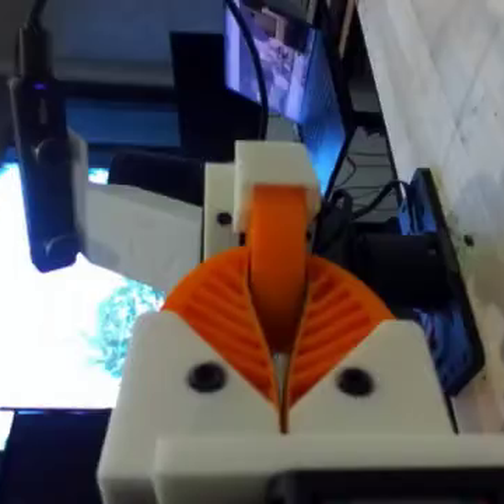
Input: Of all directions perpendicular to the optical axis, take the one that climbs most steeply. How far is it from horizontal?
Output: 88 deg.
